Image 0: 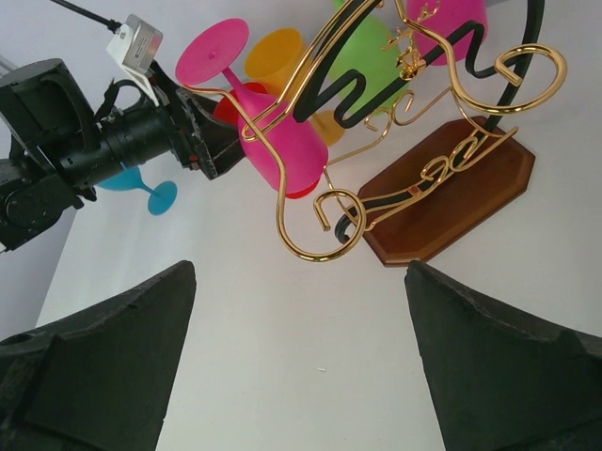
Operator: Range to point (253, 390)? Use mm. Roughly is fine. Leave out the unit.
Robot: 476
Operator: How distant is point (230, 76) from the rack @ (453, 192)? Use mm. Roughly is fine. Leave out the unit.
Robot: 291
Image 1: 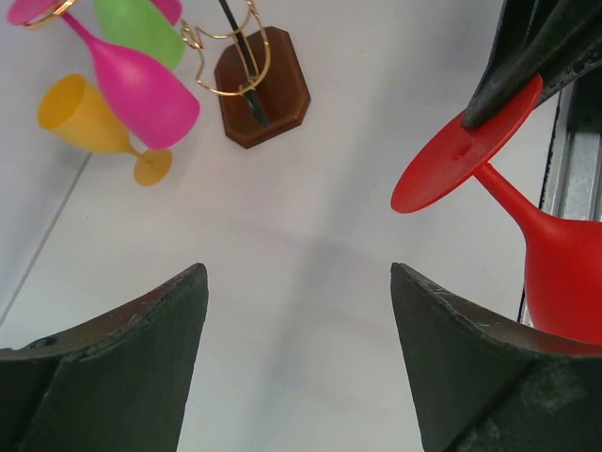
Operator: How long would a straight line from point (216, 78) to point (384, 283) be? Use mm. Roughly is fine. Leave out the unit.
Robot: 441
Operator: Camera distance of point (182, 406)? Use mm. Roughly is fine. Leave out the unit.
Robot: 116
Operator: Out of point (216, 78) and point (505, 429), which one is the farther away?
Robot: point (216, 78)
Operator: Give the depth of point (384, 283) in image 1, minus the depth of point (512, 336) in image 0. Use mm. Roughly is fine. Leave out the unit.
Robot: 324
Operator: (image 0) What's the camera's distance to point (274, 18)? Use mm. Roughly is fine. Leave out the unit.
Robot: 636
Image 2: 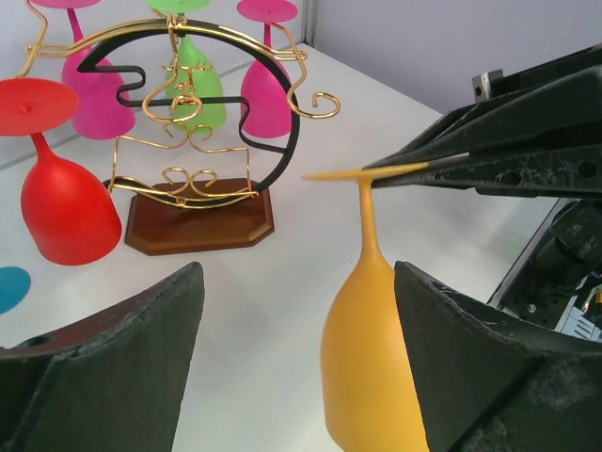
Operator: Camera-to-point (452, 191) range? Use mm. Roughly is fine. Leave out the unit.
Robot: 638
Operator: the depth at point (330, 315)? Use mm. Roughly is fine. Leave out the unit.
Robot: 229
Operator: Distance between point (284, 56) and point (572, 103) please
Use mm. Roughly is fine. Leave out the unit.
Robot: 298
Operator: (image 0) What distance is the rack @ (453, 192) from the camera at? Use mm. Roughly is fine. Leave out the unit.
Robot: 445
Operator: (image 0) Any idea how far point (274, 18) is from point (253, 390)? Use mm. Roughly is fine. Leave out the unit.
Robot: 599
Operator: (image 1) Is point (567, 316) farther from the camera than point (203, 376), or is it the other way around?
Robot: point (203, 376)
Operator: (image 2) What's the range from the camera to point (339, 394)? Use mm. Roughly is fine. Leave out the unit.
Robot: 213
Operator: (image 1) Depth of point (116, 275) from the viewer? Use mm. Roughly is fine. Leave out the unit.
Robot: 541
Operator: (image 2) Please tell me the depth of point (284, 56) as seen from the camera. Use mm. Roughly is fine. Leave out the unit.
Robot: 387
